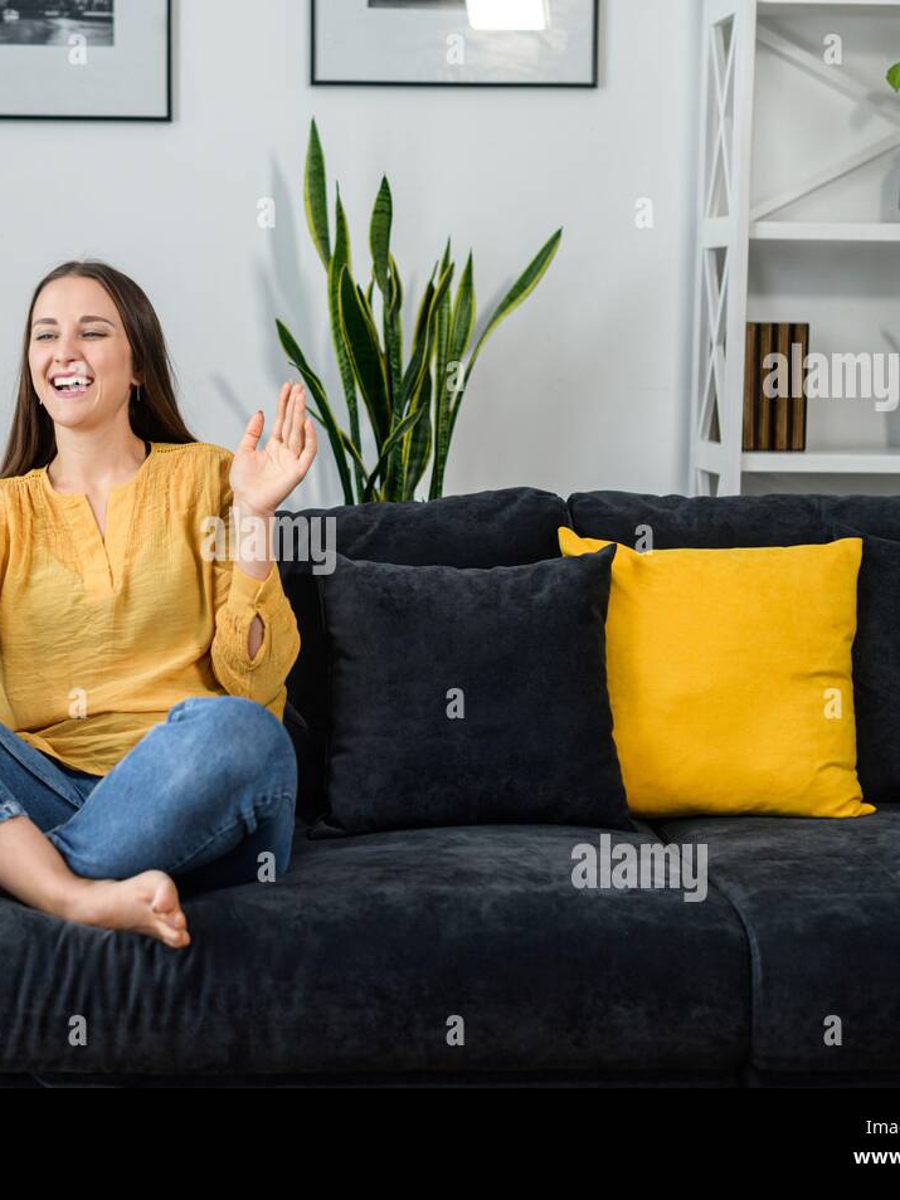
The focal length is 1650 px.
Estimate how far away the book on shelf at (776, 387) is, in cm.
324.2
